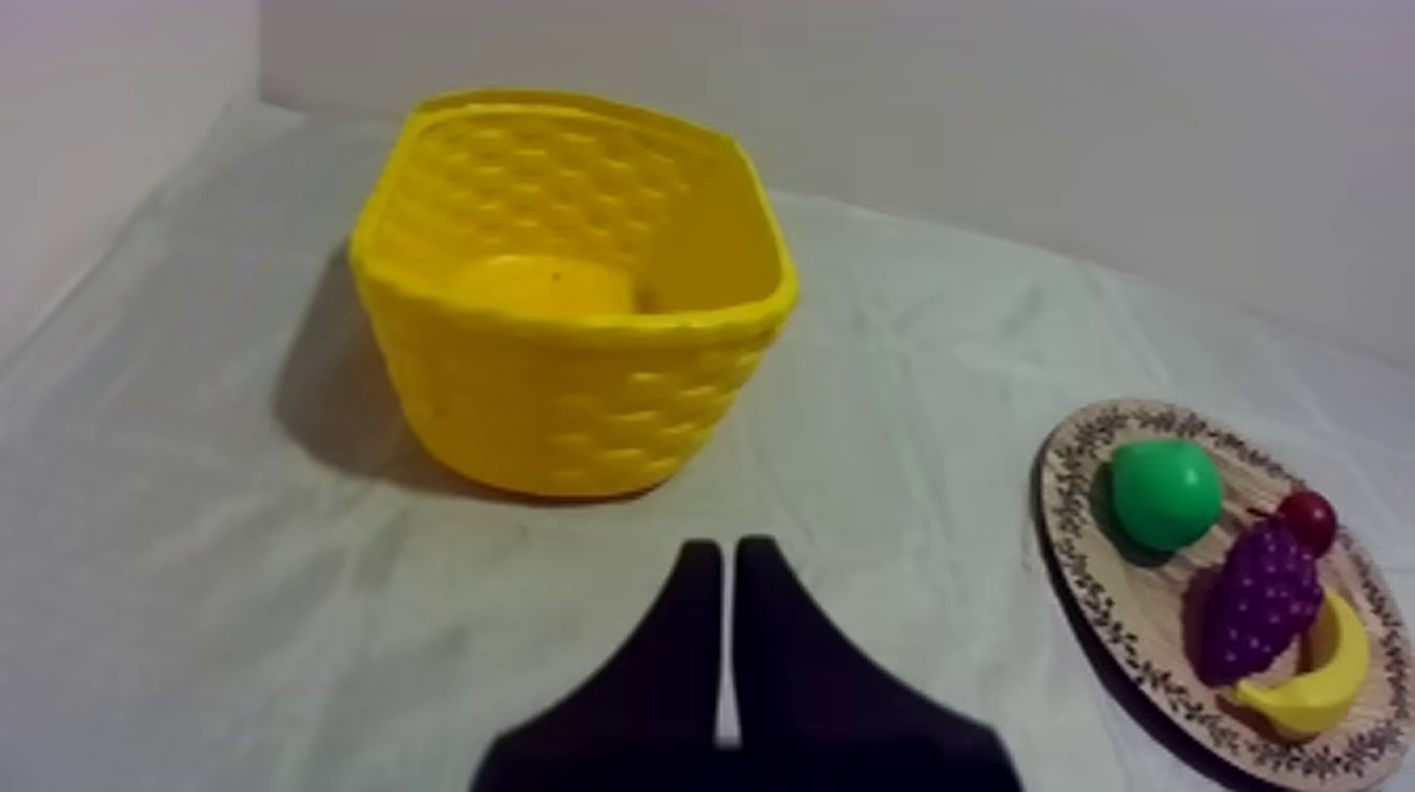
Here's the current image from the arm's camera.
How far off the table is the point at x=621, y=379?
0.085 m.
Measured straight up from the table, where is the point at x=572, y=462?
0.033 m.
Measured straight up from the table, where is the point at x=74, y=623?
0.000 m.
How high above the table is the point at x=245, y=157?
0.000 m.
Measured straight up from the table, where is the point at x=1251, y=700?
0.023 m.
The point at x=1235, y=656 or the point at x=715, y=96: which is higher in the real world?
The point at x=715, y=96.
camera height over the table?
0.283 m.
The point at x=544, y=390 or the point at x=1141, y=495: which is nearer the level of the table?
The point at x=1141, y=495.
